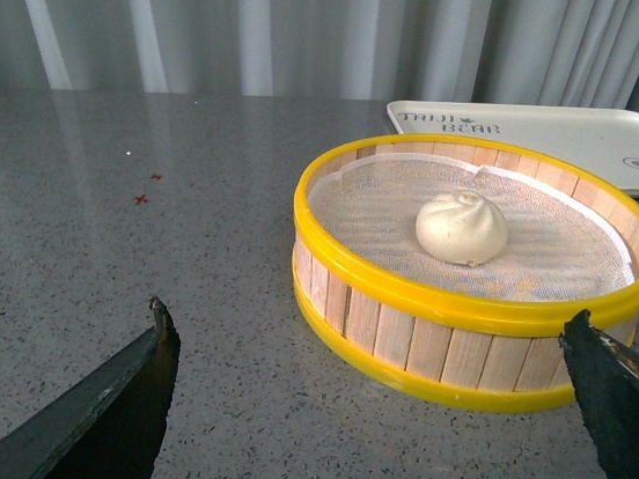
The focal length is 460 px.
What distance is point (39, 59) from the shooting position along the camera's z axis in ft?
2.23

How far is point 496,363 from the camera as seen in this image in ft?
0.70

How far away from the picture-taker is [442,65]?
67.4cm

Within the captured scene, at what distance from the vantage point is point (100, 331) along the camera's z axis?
268 mm

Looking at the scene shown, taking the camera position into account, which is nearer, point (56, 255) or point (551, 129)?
point (56, 255)

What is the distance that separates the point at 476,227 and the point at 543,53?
51.6cm

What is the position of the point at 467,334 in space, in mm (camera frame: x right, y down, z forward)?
(67, 43, 208)

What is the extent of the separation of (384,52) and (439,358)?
1.812 feet

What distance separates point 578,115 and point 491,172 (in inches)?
16.32

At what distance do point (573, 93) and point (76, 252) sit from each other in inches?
27.99

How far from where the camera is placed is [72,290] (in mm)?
300

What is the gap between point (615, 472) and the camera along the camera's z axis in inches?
3.30

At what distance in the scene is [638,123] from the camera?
0.67 metres

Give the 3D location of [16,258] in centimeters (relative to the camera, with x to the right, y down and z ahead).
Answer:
(-21.5, 1.4, 32.9)

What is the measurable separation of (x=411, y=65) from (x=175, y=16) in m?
0.35

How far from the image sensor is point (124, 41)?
67.6cm

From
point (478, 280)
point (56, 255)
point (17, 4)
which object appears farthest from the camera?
point (17, 4)

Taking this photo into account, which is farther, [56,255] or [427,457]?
[56,255]

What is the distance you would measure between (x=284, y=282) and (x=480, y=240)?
130 mm

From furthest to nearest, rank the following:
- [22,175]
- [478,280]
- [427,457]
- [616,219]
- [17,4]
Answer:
1. [17,4]
2. [22,175]
3. [616,219]
4. [478,280]
5. [427,457]

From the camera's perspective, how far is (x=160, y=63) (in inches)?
26.17

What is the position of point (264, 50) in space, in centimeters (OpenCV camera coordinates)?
(-7.9, -27.3, 66.5)
